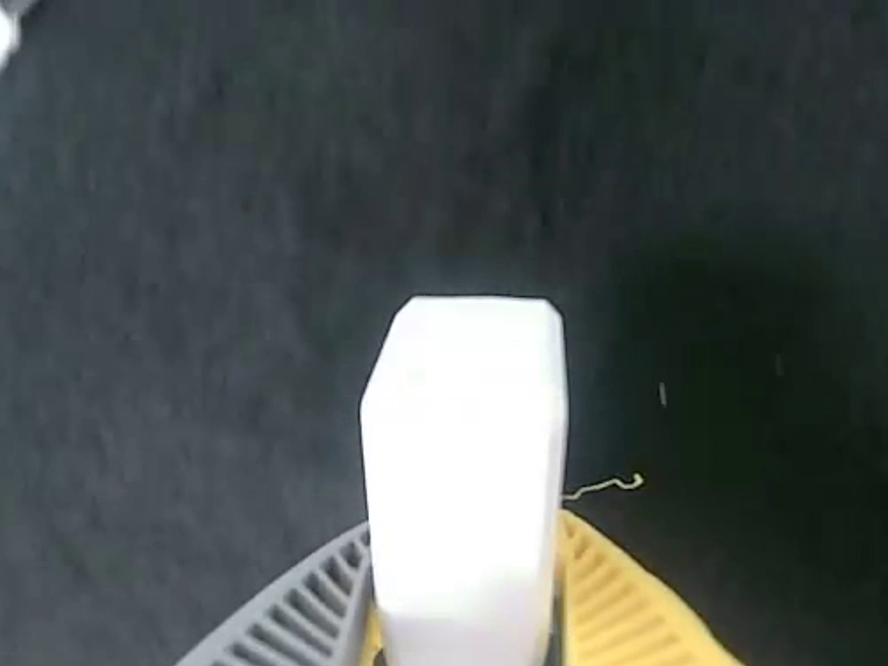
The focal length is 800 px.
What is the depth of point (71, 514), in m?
0.18
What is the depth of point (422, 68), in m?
0.15
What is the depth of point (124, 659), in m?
0.17
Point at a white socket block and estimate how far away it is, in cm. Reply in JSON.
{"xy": [465, 411], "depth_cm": 9.9}
